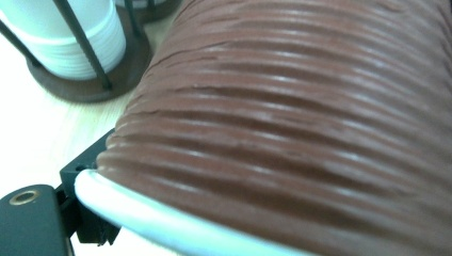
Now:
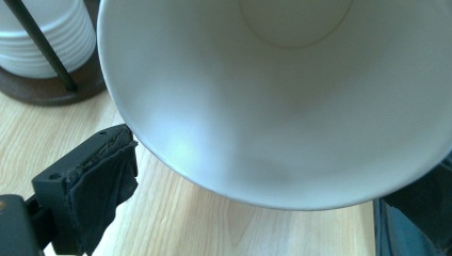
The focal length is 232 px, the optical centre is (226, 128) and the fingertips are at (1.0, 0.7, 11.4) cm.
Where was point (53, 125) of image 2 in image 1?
[93, 120]
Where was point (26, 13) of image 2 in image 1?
[76, 22]
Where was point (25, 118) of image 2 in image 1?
[69, 114]
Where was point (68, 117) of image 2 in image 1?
[105, 113]
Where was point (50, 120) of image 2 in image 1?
[90, 115]
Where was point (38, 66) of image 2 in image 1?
[81, 70]
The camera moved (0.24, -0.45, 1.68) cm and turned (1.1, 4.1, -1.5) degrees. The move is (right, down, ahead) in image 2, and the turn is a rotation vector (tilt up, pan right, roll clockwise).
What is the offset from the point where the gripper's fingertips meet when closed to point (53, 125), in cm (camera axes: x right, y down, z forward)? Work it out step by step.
Match in image 1: (93, 120)
Lens distortion: small
Without the rotation = (93, 120) rotated by (-1.1, -4.1, 1.5) degrees = (70, 120)
Disparity in x = 70 - 53 = 17 px
Pixels from centre = 70 - 226 = -156 px
Depth = (focal length * move right - pixels from centre * move ahead) / disparity = (232 * 0.24 - (-156) * 1.68) / 17 = (55.68 - (-262.08)) / 17 = 317.76 / 17 = 18.7 cm
Right of the camera = (x - centre x) * depth / focal length = (53 - 226) * 18.7 / 232 = -13.9 cm
Down from the camera = (y - centre y) * depth / focal length = (125 - 128) * 18.7 / 232 = -0.2 cm
From the fingertips = (right, down, depth) - fingertips = (-13.9, -0.2, 18.7) - (1.0, 0.7, 11.4) = (-14.9, -0.9, 7.3) cm
Would closing now pinch that exact spot? no
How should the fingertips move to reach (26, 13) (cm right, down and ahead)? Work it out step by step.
Match in image 1: (76, 22)
Lens distortion: small
Without the rotation = (76, 22) rotated by (-1.1, -4.1, 1.5) degrees = (56, 18)
Disparity in x = 56 - 26 = 30 px
Pixels from centre = 56 - 226 = -170 px
Depth = (focal length * move right - pixels from centre * move ahead) / disparity = (232 * 0.24 - (-170) * 1.68) / 30 = (55.68 - (-285.6)) / 30 = 341.28 / 30 = 11.4 cm
Right of the camera = (x - centre x) * depth / focal length = (26 - 226) * 11.4 / 232 = -9.8 cm
Down from the camera = (y - centre y) * depth / focal length = (13 - 128) * 11.4 / 232 = -5.7 cm
From the fingertips = (right, down, depth) - fingertips = (-9.8, -5.7, 11.4) - (1.0, 0.7, 11.4) = (-10.8, -6.4, 0.0) cm
Would closing now pinch that exact spot? no
